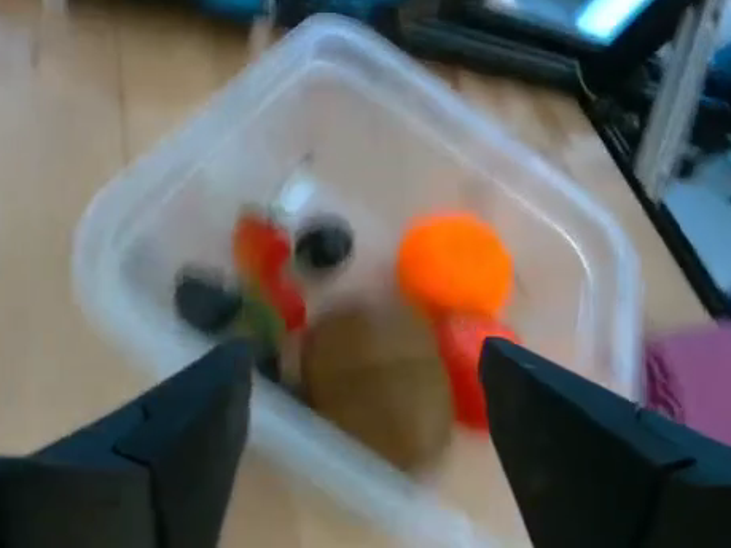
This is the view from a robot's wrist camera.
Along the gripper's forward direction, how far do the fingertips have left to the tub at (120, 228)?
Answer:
About 1.1 in, forward only.
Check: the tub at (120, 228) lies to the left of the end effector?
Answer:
Yep.
